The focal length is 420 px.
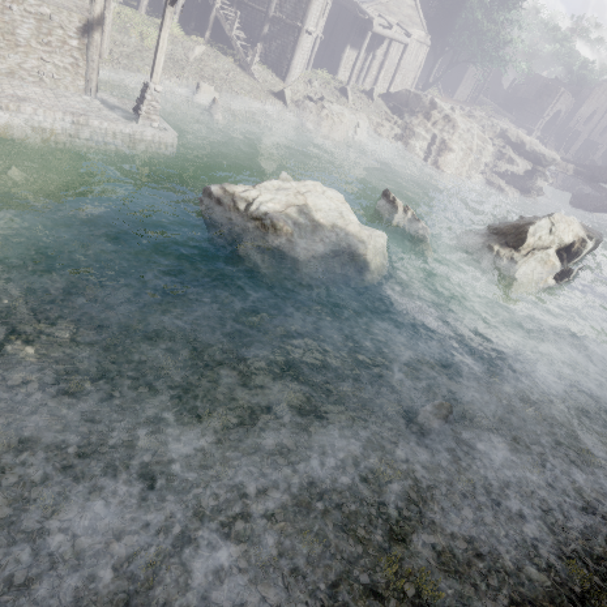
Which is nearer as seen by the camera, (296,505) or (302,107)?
(296,505)

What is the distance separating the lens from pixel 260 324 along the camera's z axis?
10360mm

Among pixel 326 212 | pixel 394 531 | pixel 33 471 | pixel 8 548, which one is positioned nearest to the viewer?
pixel 8 548

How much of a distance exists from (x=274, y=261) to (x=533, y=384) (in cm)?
817

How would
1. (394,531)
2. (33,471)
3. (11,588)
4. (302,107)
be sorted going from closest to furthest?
(11,588)
(33,471)
(394,531)
(302,107)

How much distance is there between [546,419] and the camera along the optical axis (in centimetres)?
1048

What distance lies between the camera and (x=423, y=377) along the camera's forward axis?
35.0 feet

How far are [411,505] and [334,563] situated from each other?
5.77 ft

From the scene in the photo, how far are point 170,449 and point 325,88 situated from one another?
98.0 ft

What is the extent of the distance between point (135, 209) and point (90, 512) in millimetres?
9202

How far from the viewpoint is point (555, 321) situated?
1706 centimetres

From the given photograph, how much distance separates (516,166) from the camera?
127 feet

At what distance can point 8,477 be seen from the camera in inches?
224

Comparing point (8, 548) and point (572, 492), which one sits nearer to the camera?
point (8, 548)

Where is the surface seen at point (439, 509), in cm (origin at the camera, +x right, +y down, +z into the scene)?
(224, 338, 718)

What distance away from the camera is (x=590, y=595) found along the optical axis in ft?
21.3

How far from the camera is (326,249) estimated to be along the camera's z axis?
13.1 m

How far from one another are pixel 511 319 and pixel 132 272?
1370cm

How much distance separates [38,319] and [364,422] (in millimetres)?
6741

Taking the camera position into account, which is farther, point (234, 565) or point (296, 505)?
point (296, 505)

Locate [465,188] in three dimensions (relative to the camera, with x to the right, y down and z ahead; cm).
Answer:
(1194, -857, 3042)

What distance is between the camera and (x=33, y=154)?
12.9 metres

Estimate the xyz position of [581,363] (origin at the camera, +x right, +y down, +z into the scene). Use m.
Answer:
(9.44, 1.98, 14.43)
